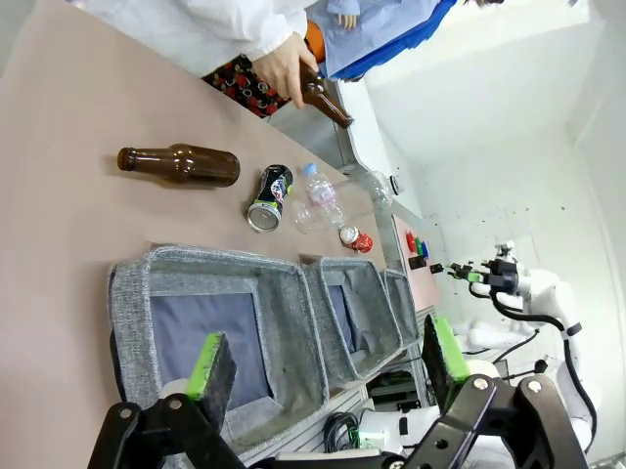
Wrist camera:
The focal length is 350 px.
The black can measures 5 cm across.
